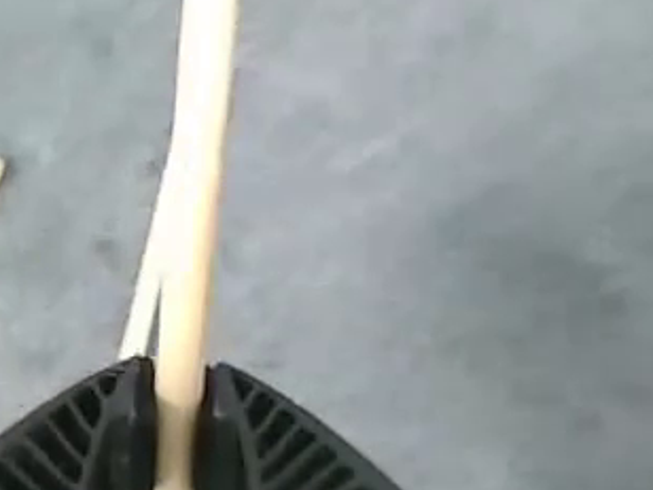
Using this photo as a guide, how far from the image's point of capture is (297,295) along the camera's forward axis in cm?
24.6

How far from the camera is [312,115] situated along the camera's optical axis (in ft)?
0.817

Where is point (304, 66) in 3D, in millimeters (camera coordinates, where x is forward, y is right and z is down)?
(250, -6, -46)

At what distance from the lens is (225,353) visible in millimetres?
242

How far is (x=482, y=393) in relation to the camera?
25.1 cm

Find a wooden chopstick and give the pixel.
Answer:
[206,45]

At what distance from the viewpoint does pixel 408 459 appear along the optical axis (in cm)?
24.7

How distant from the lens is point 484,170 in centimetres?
25.4

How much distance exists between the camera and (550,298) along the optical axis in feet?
0.835

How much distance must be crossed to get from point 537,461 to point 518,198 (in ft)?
0.218

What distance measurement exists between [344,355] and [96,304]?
0.210 ft

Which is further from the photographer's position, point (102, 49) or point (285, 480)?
point (102, 49)

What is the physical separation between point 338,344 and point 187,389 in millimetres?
125

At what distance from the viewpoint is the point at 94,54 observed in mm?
243

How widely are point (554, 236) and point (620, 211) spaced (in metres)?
0.018

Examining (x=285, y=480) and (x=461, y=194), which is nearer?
(x=285, y=480)

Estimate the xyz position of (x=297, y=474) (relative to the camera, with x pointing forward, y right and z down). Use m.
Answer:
(0.108, -0.003, 0.026)
